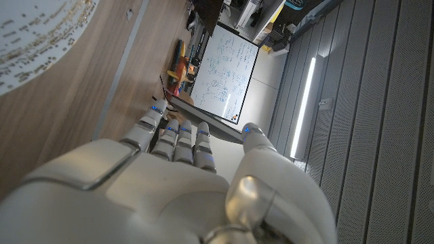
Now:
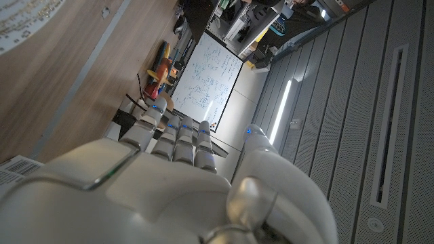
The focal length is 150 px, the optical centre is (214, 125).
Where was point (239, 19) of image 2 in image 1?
[250, 2]
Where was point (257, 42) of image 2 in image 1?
[272, 23]
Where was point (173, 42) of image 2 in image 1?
[187, 39]
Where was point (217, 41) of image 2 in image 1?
[229, 31]
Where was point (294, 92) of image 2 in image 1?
[320, 70]
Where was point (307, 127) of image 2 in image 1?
[340, 107]
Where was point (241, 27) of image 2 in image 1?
[253, 10]
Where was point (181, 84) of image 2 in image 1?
[198, 80]
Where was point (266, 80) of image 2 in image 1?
[286, 62]
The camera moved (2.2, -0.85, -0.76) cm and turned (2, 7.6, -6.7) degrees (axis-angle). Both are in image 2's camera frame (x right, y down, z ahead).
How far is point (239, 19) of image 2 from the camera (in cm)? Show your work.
In image 1: (250, 2)
Lens distortion: small, but non-square pixels can throw off triangulation
Depth ≈ 187.7 cm
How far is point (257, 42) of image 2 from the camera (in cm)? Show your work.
In image 1: (272, 23)
Lens distortion: small, but non-square pixels can throw off triangulation
Depth ≈ 215.8 cm
